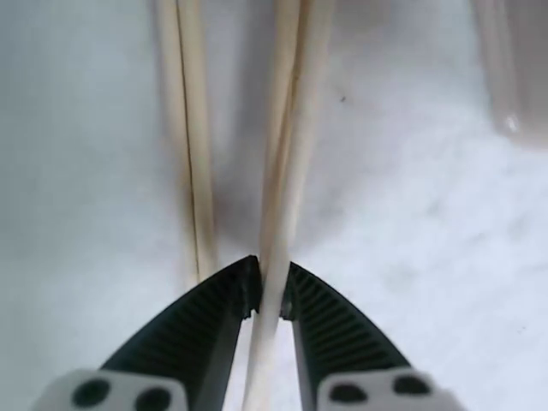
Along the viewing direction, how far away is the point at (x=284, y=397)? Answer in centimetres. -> 15.9cm
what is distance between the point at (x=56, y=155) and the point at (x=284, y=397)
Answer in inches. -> 4.9in
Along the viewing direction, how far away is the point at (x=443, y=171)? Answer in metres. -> 0.130m
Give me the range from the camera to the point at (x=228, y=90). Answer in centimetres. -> 12.1cm
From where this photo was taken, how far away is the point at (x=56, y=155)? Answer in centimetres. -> 12.9cm
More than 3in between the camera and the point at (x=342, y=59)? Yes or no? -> yes
